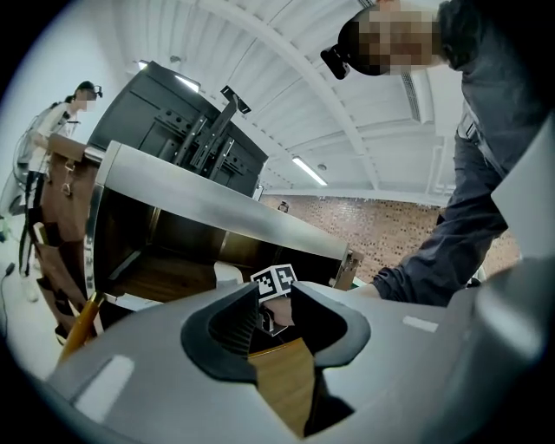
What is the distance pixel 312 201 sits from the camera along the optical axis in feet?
14.17

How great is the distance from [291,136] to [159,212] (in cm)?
282.6

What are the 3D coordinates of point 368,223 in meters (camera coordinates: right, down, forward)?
(2.160, 0.060, 2.777)

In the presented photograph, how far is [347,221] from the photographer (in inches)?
126.04

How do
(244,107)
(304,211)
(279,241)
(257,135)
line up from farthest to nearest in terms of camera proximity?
(304,211), (257,135), (244,107), (279,241)

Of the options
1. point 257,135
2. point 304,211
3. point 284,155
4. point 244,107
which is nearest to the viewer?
point 244,107

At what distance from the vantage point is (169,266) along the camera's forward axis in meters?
0.39

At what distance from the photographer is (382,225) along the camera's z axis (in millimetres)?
2501

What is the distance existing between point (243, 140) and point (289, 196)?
4.46 metres

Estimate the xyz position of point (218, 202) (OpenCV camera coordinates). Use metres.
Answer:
(-0.110, -0.034, 0.231)

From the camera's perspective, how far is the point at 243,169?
92.4cm

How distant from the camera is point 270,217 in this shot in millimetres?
293

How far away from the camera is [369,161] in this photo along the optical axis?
2.19m

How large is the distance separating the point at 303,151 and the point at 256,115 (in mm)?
1330

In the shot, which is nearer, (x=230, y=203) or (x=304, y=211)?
(x=230, y=203)

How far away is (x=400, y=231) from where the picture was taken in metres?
2.19

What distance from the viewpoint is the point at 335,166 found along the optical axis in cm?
299.0

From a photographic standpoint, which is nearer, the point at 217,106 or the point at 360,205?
the point at 217,106

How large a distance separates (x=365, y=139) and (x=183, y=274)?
2838 mm

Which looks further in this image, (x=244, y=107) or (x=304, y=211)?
(x=304, y=211)

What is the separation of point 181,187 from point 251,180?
959mm

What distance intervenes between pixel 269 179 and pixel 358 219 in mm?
3655

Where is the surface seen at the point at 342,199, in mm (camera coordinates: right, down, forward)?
(1852, -596, 3478)
